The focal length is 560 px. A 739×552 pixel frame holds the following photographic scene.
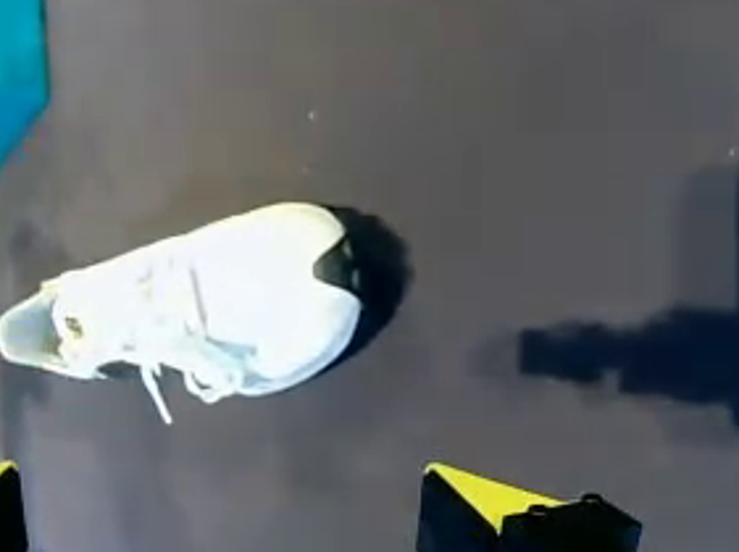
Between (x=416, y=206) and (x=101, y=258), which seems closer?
(x=416, y=206)

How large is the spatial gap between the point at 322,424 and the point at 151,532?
0.25 metres

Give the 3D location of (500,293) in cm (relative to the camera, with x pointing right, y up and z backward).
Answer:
(6.5, -0.8, -26.7)

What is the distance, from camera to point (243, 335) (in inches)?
10.89

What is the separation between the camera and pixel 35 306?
1.212 feet

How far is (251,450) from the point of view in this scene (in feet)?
1.20

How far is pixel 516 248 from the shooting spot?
0.856 ft

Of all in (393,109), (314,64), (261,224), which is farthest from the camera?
(314,64)

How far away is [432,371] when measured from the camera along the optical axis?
289 millimetres

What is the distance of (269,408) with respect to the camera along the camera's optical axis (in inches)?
14.04

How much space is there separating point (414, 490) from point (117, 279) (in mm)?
212

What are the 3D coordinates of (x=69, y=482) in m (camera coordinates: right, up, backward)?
(-0.337, -0.248, -0.544)

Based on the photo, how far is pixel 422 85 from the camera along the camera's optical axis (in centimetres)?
28.2

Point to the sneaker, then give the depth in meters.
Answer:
(203, 308), 0.280 meters

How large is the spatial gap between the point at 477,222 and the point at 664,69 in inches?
4.74

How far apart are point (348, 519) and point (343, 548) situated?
2.3 cm

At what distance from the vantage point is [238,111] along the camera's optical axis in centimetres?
35.8
